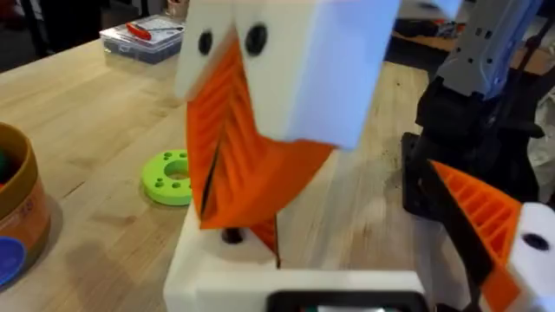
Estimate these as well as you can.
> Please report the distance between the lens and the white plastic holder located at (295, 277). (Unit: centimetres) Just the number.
10.6
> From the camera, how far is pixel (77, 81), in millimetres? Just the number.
567
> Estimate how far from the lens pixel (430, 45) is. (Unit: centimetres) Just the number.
181.2
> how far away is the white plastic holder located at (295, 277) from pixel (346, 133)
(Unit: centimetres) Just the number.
5.2
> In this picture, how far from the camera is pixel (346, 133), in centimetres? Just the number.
11.1
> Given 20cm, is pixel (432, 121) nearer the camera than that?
no
